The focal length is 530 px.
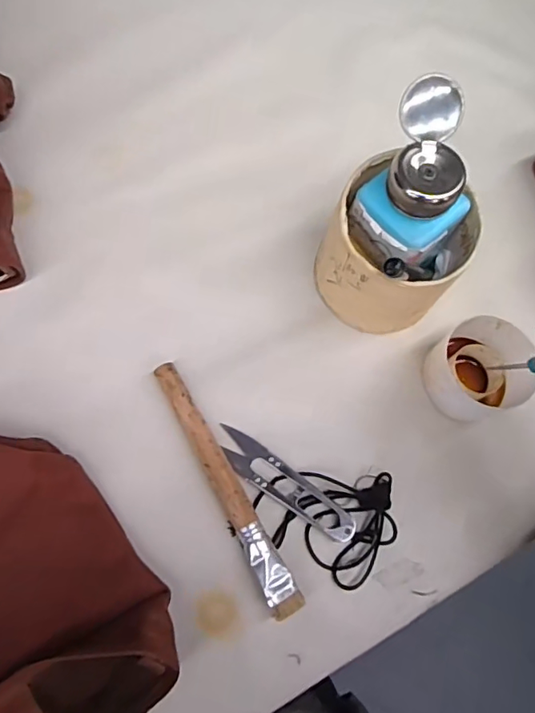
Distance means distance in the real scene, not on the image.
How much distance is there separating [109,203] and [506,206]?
30.2 cm

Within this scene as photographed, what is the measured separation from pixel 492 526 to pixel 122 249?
313 millimetres

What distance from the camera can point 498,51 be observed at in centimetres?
44.5

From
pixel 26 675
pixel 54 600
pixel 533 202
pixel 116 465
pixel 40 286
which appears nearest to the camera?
pixel 26 675

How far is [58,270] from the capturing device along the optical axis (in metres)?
0.364

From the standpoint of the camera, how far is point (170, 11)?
45.7 cm

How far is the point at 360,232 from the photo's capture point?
0.320 meters

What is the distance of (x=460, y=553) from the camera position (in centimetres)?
33.3

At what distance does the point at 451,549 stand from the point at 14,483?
0.874ft

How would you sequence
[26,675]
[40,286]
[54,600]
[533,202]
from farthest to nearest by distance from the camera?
1. [533,202]
2. [40,286]
3. [54,600]
4. [26,675]

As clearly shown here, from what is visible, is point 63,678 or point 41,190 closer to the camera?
point 63,678

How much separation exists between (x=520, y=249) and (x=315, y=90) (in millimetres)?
201

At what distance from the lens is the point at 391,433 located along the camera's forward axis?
345mm

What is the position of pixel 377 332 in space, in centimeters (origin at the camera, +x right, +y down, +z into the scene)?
(7.6, -1.6, 36.4)

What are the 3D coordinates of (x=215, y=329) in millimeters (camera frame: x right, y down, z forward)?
(-36, -18, 360)

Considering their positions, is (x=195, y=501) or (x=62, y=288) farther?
(x=62, y=288)

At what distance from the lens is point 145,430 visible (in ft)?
1.063

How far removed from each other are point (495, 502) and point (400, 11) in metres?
0.405

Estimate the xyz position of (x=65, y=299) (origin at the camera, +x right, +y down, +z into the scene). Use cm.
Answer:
(-13.7, -3.9, 35.7)

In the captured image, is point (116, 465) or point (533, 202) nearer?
point (116, 465)

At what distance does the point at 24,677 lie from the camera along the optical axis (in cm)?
25.5

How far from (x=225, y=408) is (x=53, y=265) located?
0.512 feet

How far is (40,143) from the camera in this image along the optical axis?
386mm
